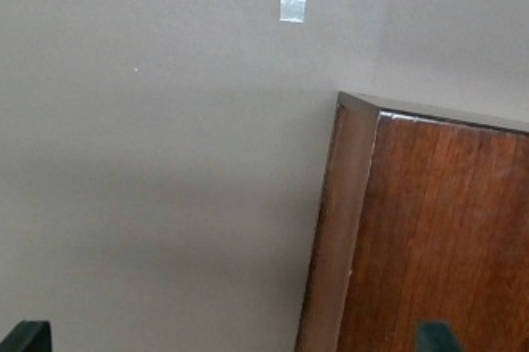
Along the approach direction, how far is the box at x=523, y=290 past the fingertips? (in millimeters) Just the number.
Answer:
254
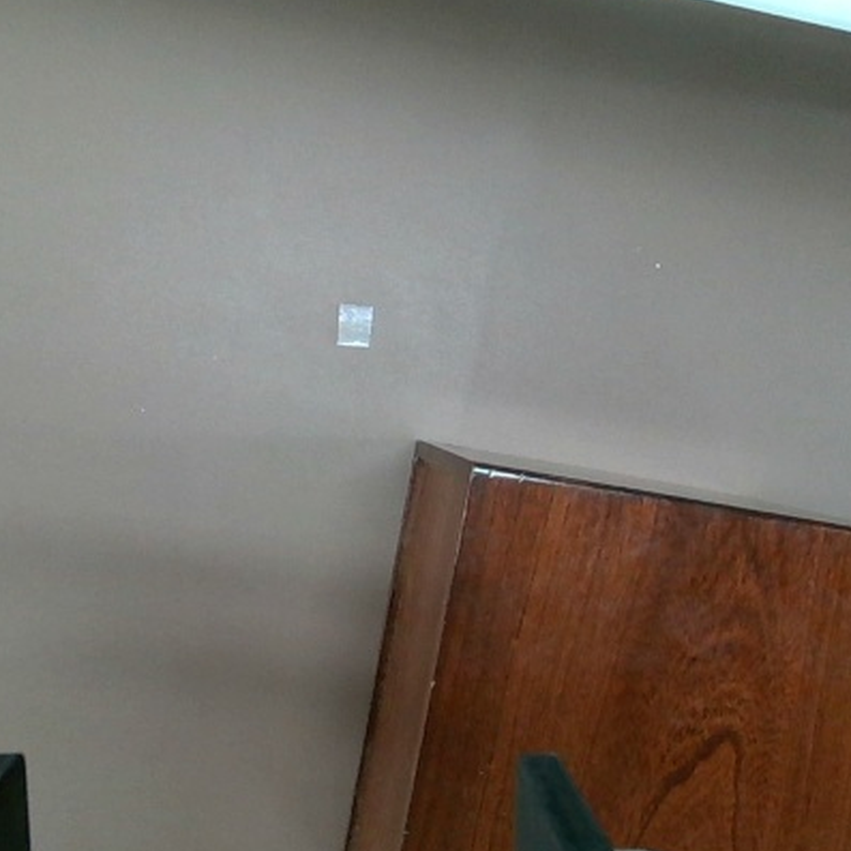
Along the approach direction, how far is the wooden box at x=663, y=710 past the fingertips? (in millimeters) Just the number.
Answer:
253
